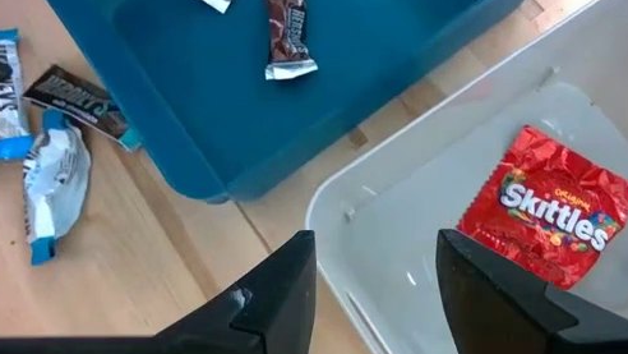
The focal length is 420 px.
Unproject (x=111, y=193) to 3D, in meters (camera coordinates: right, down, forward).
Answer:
(-0.123, 0.010, 0.264)

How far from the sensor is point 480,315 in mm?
80

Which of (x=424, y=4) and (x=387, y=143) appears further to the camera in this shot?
(x=424, y=4)

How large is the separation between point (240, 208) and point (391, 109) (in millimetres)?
110

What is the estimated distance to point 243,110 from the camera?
0.27m

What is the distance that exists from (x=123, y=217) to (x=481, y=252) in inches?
8.99

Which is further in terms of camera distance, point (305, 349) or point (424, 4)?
point (424, 4)

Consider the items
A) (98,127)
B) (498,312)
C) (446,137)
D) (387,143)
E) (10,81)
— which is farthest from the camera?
(10,81)

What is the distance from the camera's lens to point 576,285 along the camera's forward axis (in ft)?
0.71

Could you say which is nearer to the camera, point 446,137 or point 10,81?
point 446,137

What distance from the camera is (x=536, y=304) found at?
65 mm

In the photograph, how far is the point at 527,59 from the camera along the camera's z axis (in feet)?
0.61

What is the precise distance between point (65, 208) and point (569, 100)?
30.5cm

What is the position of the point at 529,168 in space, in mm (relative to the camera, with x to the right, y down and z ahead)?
(121, -5, 224)

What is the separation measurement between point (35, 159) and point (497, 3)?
10.85 inches

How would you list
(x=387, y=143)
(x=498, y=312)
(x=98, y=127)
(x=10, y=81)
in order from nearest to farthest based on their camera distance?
1. (x=498, y=312)
2. (x=387, y=143)
3. (x=98, y=127)
4. (x=10, y=81)

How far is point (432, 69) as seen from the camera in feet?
0.82

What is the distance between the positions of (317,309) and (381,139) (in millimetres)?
106

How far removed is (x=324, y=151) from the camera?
25.5 centimetres

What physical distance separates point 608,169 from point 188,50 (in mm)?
270

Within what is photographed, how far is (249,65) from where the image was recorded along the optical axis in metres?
0.27

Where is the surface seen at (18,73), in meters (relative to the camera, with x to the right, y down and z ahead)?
(-0.190, -0.067, 0.283)

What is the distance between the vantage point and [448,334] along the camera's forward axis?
0.727 feet
